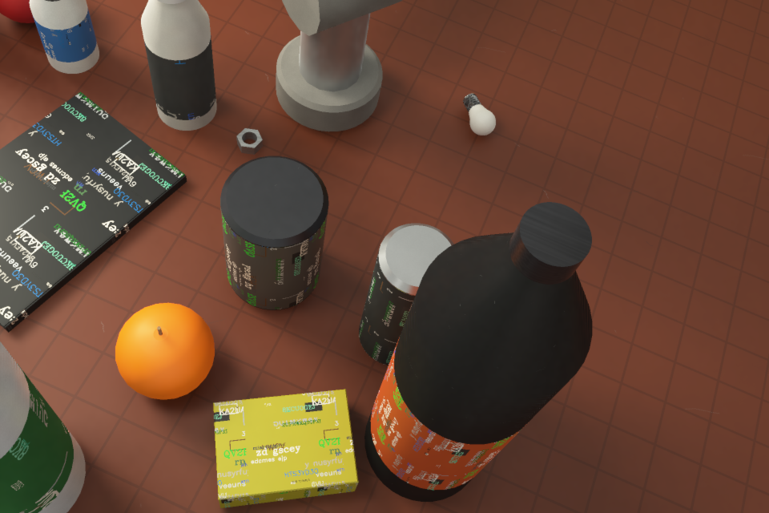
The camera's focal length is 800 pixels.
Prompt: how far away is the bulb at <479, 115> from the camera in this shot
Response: 0.719 metres

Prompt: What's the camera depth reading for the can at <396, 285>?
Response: 0.506 metres

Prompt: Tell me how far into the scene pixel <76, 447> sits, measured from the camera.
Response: 0.536 metres

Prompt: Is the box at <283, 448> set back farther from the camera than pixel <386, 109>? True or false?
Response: false

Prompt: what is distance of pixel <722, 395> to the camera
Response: 0.644 metres

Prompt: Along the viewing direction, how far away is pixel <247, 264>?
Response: 0.565 metres

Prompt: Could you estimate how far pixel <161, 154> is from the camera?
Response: 0.683 metres

